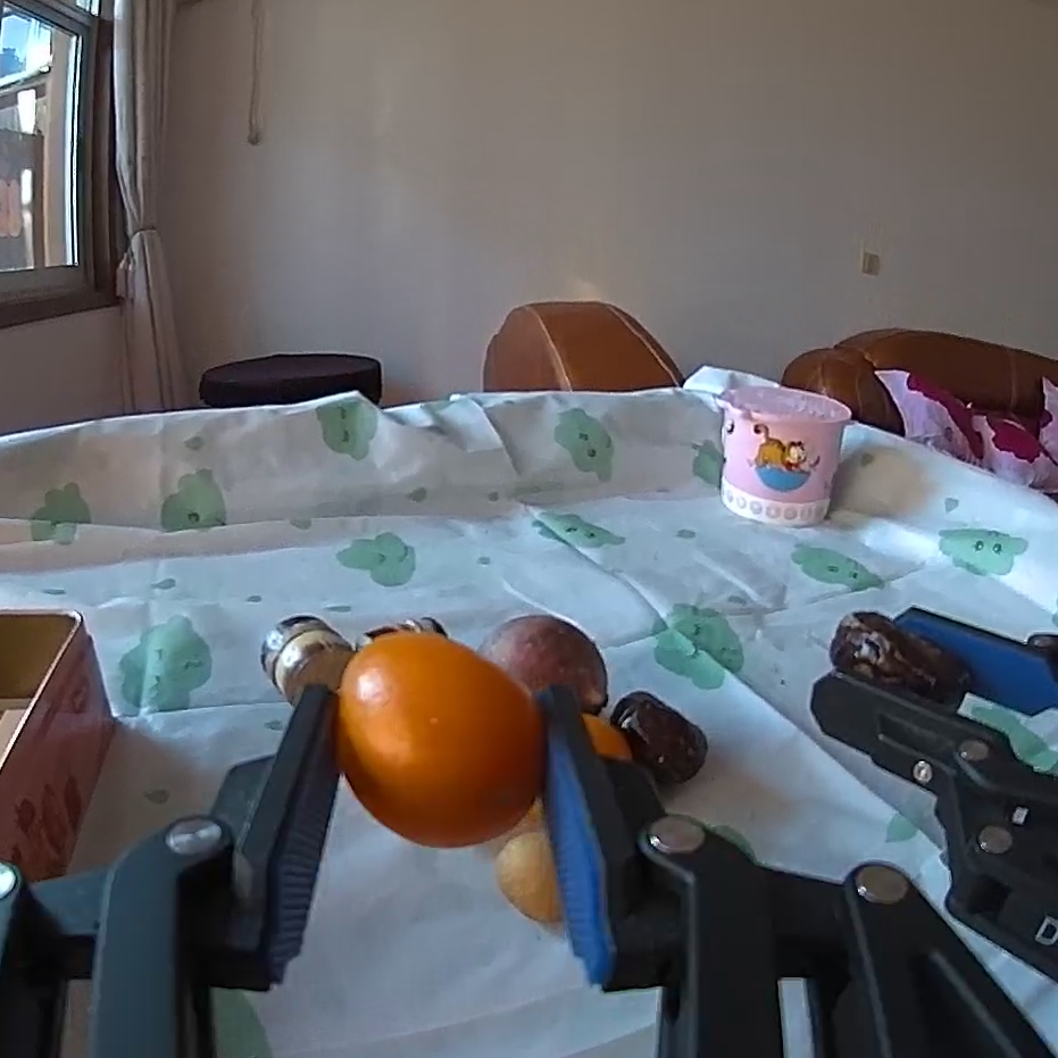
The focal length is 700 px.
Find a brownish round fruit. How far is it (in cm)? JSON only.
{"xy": [541, 652], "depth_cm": 22.7}
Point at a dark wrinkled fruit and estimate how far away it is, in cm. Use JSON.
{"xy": [667, 744], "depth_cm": 20.8}
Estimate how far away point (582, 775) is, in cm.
9.1
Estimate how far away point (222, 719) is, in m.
0.252
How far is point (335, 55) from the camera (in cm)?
213.7
